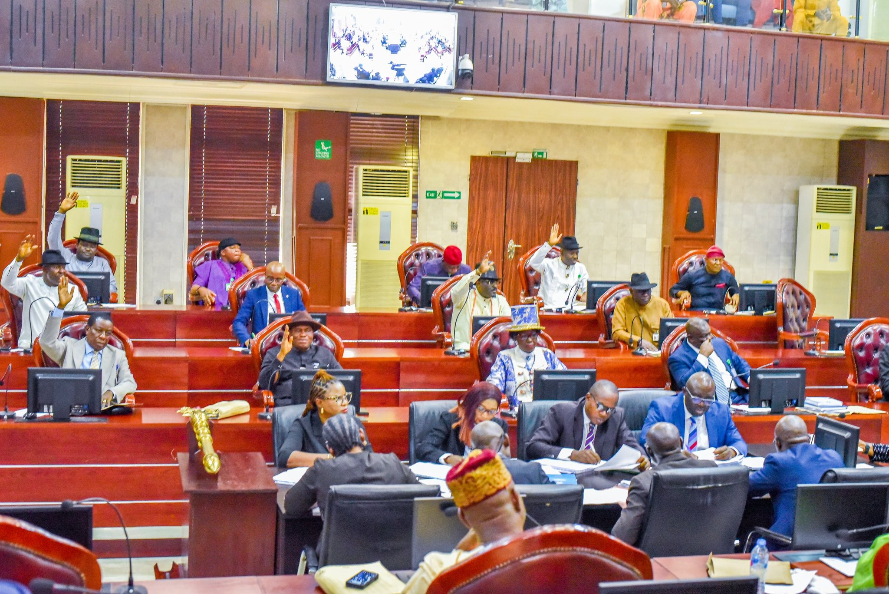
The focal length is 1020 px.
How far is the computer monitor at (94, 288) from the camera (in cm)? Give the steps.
Opposite edges: (71, 272), (109, 272)
Actual size ≈ 33.5 cm
Size in the image = 109 − 71 = 38 px
Depth = focal length × actual size ÷ size in the image = 1020 × 33.5 ÷ 38 = 899.2 cm
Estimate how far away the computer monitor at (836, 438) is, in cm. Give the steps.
Opposite edges: (846, 422), (846, 467)
Actual size ≈ 22.4 cm
Size in the image = 467 − 422 = 45 px
Depth = focal length × actual size ÷ size in the image = 1020 × 22.4 ÷ 45 = 507.7 cm
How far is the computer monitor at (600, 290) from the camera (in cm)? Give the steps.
Opposite edges: (587, 287), (627, 286)
Actual size ≈ 37.9 cm
Size in the image = √((627 − 587)² + (287 − 286)²) = 40 px
Depth = focal length × actual size ÷ size in the image = 1020 × 37.9 ÷ 40 = 966.5 cm
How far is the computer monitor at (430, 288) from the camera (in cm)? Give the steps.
Opposite edges: (430, 276), (430, 307)
Actual size ≈ 28.8 cm
Size in the image = 307 − 276 = 31 px
Depth = focal length × actual size ÷ size in the image = 1020 × 28.8 ÷ 31 = 947.6 cm
